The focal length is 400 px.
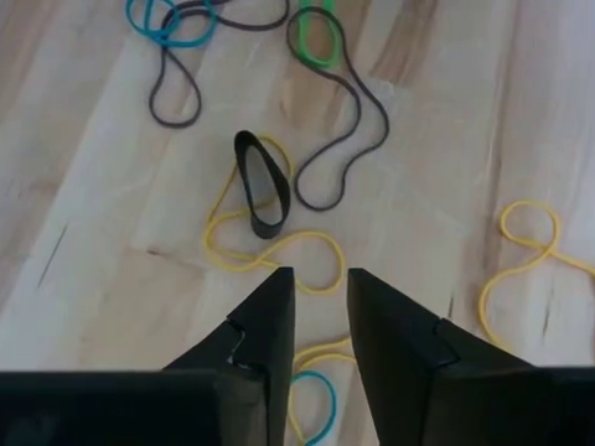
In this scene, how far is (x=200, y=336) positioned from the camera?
0.668 ft

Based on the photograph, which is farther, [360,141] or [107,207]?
[360,141]

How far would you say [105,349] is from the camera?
197mm

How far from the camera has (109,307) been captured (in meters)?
0.202

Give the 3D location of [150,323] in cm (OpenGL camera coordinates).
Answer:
(-7.4, -5.1, -20.2)

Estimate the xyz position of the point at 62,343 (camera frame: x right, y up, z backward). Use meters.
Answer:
(-0.116, -0.060, -0.196)

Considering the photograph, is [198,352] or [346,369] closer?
[198,352]

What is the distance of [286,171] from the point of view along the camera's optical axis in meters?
0.228

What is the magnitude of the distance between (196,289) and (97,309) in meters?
0.050

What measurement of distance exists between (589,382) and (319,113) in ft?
0.716

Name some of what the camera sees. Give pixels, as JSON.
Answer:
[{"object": "black band", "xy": [259, 186]}]

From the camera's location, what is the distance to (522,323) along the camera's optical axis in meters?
0.223

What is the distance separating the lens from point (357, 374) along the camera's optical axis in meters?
0.208

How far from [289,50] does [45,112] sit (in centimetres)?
14.5

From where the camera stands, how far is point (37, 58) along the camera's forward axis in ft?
0.743

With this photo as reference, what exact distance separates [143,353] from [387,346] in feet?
0.524

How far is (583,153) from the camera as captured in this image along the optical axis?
0.826 ft

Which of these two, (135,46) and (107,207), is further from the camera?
(135,46)
